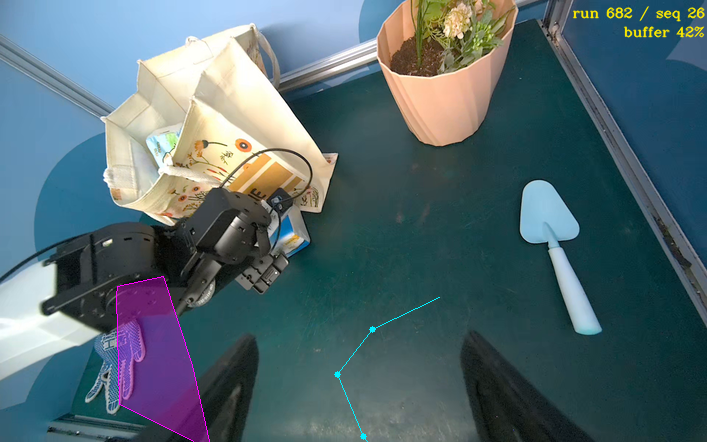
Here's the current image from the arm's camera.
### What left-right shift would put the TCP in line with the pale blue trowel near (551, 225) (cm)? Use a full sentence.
Centering the tool tip on the pale blue trowel near (551, 225) calls for a sideways translation of 29.4 centimeters right.

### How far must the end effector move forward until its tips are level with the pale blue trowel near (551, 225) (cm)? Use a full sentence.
Measured along the approach axis, the fingertips are short of the pale blue trowel near (551, 225) by 26.2 centimeters.

